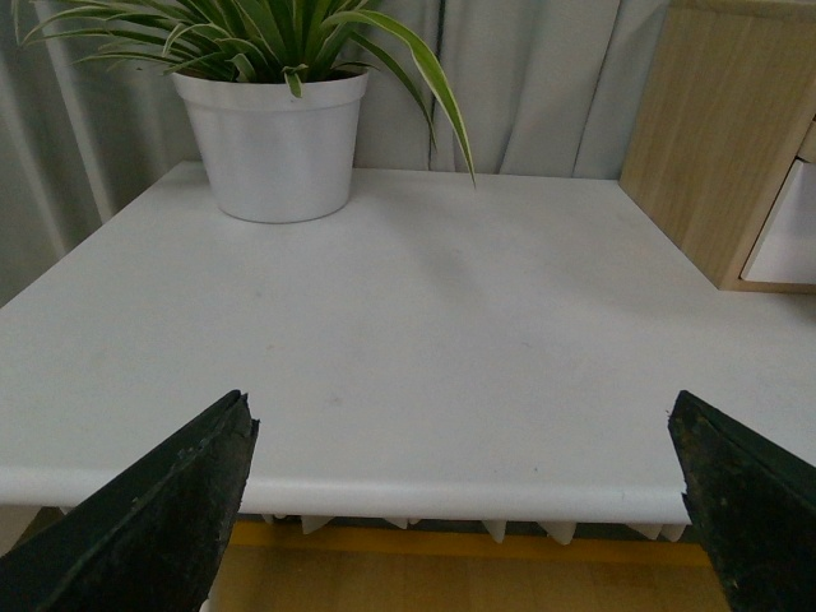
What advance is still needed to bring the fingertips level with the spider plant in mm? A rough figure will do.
The forward offset of the spider plant from the gripper's fingertips along the tool axis is 348 millimetres.
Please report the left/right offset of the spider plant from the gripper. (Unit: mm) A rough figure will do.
To be in line with the spider plant, the fingertips should slide 132 millimetres left.
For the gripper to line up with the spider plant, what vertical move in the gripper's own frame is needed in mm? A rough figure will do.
The gripper's vertical error to the spider plant, expressed in its own frame, is 54 millimetres up.
